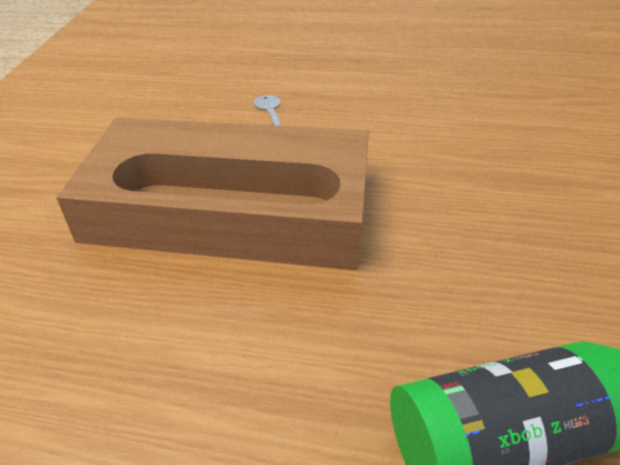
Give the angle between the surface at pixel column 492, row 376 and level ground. Roughly 23 degrees.
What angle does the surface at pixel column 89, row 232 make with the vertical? Roughly 0 degrees.
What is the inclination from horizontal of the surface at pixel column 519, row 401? Roughly 12 degrees.
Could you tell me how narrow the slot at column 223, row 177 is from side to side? Roughly 45 mm.
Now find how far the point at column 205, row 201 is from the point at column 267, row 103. Roughly 208 mm.
